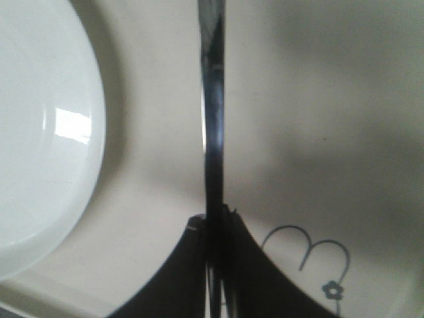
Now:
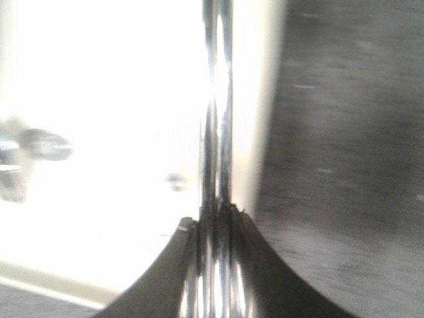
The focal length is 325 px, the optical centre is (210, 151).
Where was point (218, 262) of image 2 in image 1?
moved
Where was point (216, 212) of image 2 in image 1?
moved
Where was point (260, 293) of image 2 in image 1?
on the gripper
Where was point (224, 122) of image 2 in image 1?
moved
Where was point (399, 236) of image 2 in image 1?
out of view
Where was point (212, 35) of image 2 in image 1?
moved
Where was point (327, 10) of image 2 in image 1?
out of view
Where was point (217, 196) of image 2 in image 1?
moved
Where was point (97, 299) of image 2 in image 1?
out of view
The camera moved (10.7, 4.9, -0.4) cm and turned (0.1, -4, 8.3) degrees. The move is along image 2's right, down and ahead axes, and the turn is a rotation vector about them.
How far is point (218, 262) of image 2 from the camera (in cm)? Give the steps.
Same point in image 1: it moved, so can't triangulate
Depth by eye ≈ 10.1 cm
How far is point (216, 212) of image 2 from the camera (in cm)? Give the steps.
Same point in image 1: it moved, so can't triangulate
Depth by eye ≈ 10.6 cm
